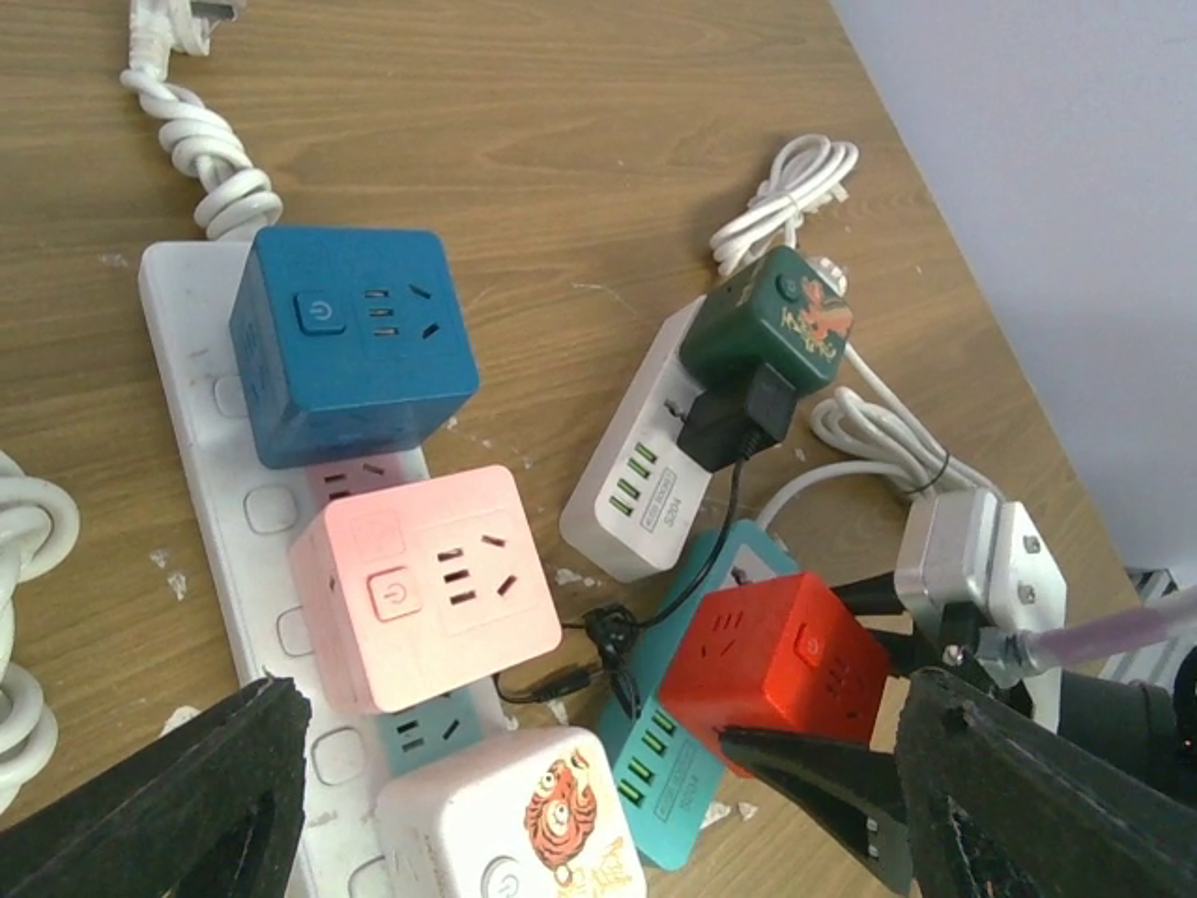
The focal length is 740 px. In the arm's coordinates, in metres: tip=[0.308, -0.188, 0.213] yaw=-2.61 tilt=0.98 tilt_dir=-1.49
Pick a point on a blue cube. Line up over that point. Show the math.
Blue cube: pixel (346, 326)
Going straight down, the gripper lands at: (286, 753)
Gap right in the image: about -0.018 m (as if seen from straight overhead; perspective puts the point's pixel right of the landing spot)
Gap up in the image: about 0.116 m
Image right, in the arm's axes = (cos(yaw), sin(yaw)) = (cos(-2.61), sin(-2.61)) = (-0.862, -0.507)
Image up, in the arm's axes = (-sin(yaw), cos(yaw)) = (0.507, -0.862)
Move = gap right * image right + gap up * image up = -0.018 * (-0.862, -0.507) + 0.116 * (0.507, -0.862) = (0.074, -0.091) m
Target = tip + move = (0.308, -0.188) + (0.074, -0.091) = (0.382, -0.279) m
Distance to move = sqrt(0.074^2 + (-0.091)^2) = 0.117 m
Already lined up (within 0.02 m)? 0.117 >= 0.02, so no
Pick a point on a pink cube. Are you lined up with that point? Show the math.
Pink cube: pixel (421, 584)
Going straight down, the gripper lands at: (286, 753)
Gap right in the image: about 0.013 m
Gap up in the image: about 0.041 m
Image right, in the arm's axes = (cos(yaw), sin(yaw)) = (cos(-2.61), sin(-2.61)) = (-0.862, -0.507)
Image up, in the arm's axes = (-sin(yaw), cos(yaw)) = (0.507, -0.862)
Move = gap right * image right + gap up * image up = 0.013 * (-0.862, -0.507) + 0.041 * (0.507, -0.862) = (0.010, -0.042) m
Target = tip + move = (0.308, -0.188) + (0.010, -0.042) = (0.318, -0.230) m
Distance to move = sqrt(0.010^2 + (-0.042)^2) = 0.043 m
Lined up (within 0.02 m)? 0.043 >= 0.02, so no
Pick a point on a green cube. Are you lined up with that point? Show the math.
Green cube: pixel (775, 313)
Going straight down, the gripper lands at: (286, 753)
Gap right in the image: about 0.164 m
Gap up in the image: about 0.182 m
Image right, in the arm's axes = (cos(yaw), sin(yaw)) = (cos(-2.61), sin(-2.61)) = (-0.862, -0.507)
Image up, in the arm's axes = (-sin(yaw), cos(yaw)) = (0.507, -0.862)
Move = gap right * image right + gap up * image up = 0.164 * (-0.862, -0.507) + 0.182 * (0.507, -0.862) = (-0.049, -0.240) m
Target = tip + move = (0.308, -0.188) + (-0.049, -0.240) = (0.259, -0.428) m
Distance to move = sqrt((-0.049)^2 + (-0.240)^2) = 0.245 m
Lined up (within 0.02 m)? 0.245 >= 0.02, so no
